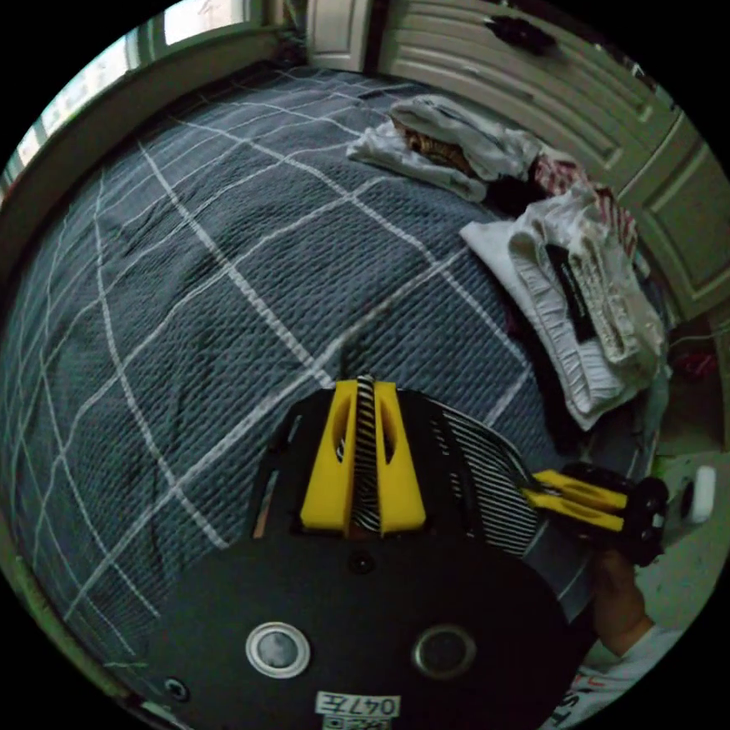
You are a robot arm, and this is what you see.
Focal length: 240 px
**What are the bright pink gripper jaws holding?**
The gripper jaws are yellow, not pink, and they are holding black-and-white striped fabric.

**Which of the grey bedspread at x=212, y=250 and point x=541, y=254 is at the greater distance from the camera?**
grey bedspread at x=212, y=250

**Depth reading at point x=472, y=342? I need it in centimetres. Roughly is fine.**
31

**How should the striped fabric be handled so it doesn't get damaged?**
Grip it gently and move it slowly, without yanking, so it doesn't stretch or snag.

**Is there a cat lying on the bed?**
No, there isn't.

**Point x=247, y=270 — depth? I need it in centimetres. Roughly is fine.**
30

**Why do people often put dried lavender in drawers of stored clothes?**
It gives the clothes a pleasant smell and can help keep moths away.

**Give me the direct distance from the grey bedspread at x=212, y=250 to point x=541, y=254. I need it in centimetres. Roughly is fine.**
49

